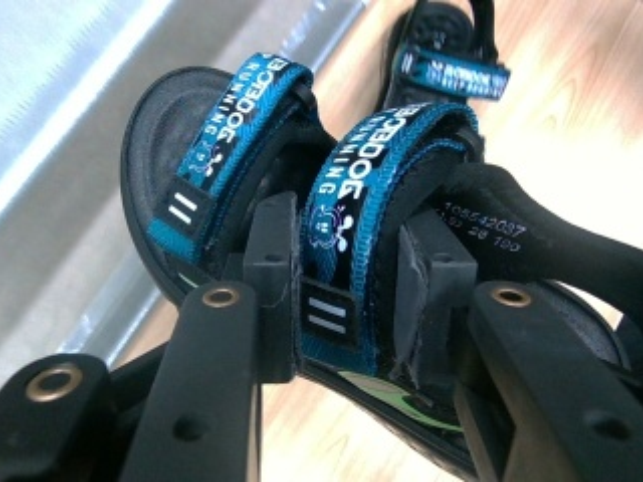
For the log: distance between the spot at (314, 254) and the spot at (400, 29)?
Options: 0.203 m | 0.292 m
0.292 m
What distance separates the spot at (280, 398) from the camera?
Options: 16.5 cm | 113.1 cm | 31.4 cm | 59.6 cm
31.4 cm
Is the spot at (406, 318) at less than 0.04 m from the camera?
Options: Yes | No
No
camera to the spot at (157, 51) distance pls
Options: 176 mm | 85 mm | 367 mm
367 mm
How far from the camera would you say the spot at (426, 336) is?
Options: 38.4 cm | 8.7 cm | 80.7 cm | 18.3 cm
8.7 cm
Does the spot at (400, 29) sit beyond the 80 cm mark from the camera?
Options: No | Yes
No
